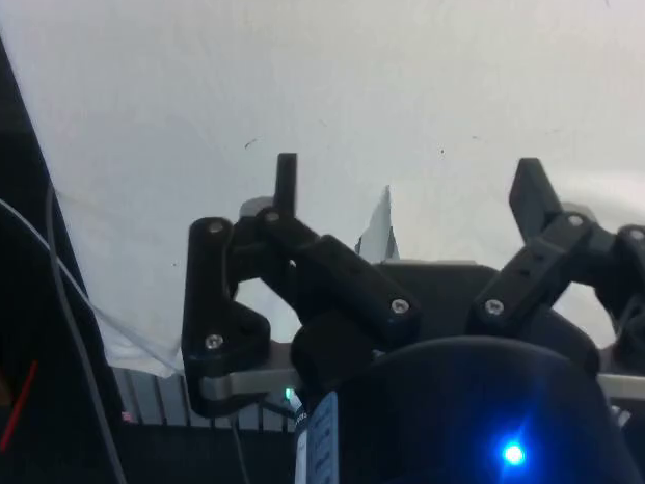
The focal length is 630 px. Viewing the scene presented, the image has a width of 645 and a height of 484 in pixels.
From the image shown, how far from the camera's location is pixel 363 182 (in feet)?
2.230

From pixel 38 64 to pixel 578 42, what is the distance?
0.491 metres

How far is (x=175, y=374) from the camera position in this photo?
0.943 meters

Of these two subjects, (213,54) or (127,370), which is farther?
(127,370)

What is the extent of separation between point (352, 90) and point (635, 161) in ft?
0.976

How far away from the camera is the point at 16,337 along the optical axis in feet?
5.861

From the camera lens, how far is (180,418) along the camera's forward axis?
40.60 inches

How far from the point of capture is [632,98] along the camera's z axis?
597 mm

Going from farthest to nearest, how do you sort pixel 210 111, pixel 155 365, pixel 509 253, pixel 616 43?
1. pixel 155 365
2. pixel 509 253
3. pixel 210 111
4. pixel 616 43

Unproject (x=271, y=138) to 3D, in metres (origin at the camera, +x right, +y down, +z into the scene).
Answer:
(-0.052, -0.106, 0.647)

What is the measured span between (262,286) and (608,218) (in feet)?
1.333

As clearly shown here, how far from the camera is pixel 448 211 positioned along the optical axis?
70.3cm

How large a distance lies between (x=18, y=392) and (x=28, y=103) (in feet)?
4.848

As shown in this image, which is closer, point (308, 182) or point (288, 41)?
point (288, 41)

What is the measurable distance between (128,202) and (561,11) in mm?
479

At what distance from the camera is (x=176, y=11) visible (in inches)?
21.99

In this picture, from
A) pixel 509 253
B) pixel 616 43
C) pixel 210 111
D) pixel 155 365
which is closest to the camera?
pixel 616 43

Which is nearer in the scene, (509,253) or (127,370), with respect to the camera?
(509,253)

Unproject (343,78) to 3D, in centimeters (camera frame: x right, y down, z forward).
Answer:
(1.9, -15.3, 59.6)

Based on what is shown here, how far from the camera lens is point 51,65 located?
602mm

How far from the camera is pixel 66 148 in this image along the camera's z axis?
2.191 feet

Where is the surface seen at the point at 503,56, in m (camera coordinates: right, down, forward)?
(0.162, -0.166, 0.574)

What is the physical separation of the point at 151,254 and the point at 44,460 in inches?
52.77
